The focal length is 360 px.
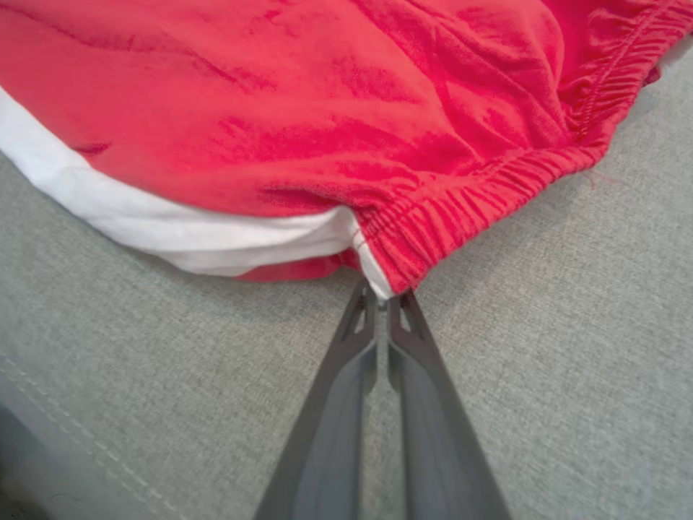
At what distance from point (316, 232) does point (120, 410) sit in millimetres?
84

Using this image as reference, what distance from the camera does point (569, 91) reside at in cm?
13.1

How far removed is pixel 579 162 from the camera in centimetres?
11.2

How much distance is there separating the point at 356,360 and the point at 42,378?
0.386 ft

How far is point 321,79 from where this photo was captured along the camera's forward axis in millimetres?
146

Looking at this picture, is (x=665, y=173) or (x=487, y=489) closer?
(x=487, y=489)

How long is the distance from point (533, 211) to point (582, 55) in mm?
72

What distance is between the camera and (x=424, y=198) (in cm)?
9.7

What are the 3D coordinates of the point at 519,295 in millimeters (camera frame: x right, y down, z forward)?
(58, 12, 114)

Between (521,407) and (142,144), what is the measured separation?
0.159 m

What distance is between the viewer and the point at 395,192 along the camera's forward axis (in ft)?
0.328

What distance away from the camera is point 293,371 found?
11.1 cm

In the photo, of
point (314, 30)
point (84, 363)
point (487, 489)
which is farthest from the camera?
point (314, 30)

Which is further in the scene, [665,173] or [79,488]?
[665,173]

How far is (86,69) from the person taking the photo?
159 mm

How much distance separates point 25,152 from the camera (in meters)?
0.145

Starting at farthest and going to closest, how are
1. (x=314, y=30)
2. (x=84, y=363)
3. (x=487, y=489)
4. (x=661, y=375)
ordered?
(x=314, y=30) > (x=84, y=363) > (x=661, y=375) > (x=487, y=489)

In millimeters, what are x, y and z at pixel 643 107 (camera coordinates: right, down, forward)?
(141, -72, 156)

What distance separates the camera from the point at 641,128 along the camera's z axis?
5.84 inches

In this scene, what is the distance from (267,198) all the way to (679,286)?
0.142 m

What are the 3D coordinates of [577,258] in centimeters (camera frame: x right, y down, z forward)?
(8.2, -0.1, 11.9)

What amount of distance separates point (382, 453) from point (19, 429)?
0.121 meters

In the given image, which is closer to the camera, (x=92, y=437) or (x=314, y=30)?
(x=92, y=437)
